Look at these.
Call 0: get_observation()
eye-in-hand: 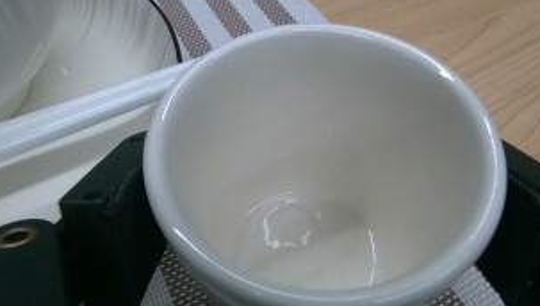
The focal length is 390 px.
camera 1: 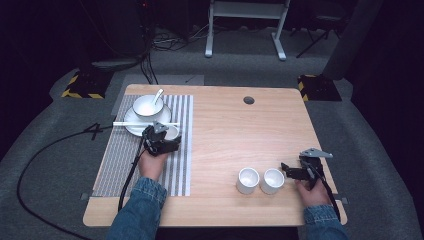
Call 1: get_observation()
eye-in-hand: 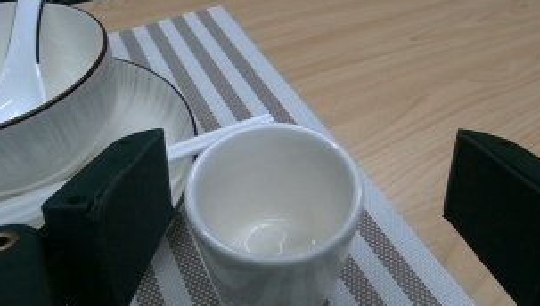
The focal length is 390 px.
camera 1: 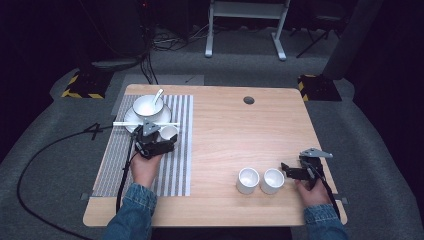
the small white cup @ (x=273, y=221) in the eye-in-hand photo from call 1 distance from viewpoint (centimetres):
20.5
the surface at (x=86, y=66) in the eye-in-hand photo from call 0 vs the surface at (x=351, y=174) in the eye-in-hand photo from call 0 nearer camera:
surface at (x=351, y=174) in the eye-in-hand photo from call 0
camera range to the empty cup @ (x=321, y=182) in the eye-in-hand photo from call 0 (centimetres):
11.0
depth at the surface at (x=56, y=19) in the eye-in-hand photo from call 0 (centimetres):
14.0
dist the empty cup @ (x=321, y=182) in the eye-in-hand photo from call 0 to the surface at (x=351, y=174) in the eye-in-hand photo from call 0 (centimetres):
1.0
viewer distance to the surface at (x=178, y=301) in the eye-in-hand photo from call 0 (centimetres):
12.1
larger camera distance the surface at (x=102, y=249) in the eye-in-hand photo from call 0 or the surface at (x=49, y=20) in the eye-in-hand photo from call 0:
surface at (x=49, y=20) in the eye-in-hand photo from call 0
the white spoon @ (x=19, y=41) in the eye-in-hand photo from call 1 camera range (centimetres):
21.3
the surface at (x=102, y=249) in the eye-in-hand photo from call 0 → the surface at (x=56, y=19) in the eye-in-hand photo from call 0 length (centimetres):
10.4
